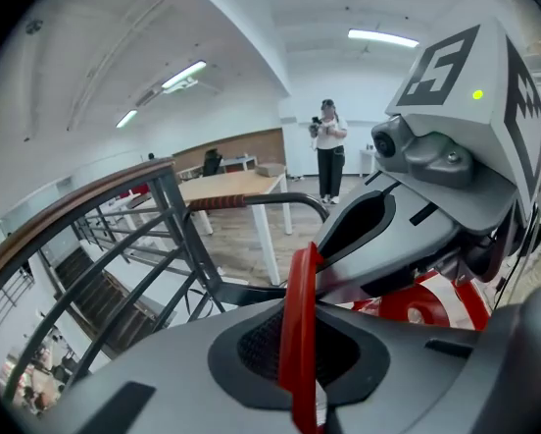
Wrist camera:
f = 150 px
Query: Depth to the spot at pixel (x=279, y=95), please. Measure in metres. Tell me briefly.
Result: Close to 3.17 m.
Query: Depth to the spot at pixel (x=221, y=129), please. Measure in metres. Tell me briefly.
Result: Close to 4.05 m.
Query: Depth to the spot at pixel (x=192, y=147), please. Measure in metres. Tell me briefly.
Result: Close to 4.55 m.
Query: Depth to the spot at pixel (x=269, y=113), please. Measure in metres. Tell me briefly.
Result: Close to 3.58 m.
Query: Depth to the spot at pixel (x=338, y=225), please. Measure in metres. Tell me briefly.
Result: Close to 0.12 m.
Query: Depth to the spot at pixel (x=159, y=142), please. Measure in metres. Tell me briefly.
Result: Close to 4.66 m.
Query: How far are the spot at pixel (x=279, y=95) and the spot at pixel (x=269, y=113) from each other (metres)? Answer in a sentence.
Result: It comes to 0.55 m.
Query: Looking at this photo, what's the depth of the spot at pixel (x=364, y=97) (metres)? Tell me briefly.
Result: Estimated at 2.68 m.
